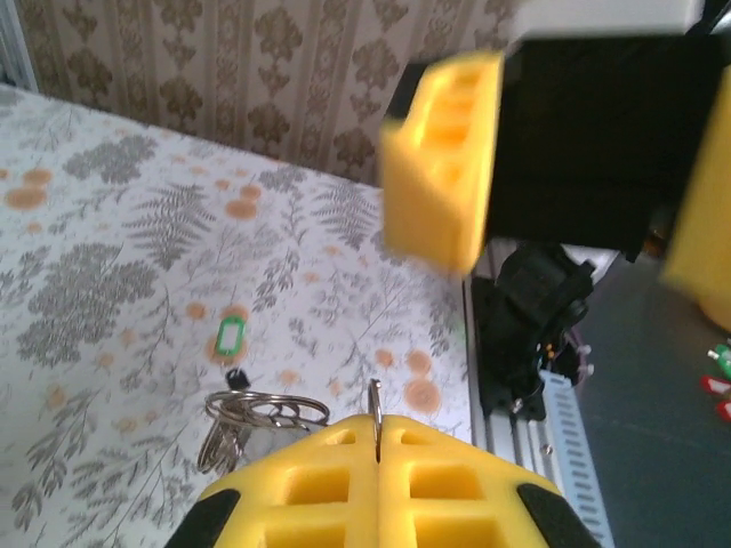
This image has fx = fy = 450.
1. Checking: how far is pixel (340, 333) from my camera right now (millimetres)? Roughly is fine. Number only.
486
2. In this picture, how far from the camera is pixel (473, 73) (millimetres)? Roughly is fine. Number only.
117
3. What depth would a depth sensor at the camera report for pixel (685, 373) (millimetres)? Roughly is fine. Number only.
578
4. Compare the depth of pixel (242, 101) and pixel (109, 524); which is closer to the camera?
pixel (109, 524)
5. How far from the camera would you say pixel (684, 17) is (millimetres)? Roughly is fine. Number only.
173
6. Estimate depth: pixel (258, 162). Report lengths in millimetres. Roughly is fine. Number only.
668
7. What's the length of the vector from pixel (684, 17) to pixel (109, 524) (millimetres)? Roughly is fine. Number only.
442
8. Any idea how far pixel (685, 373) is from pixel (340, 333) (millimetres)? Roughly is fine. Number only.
460
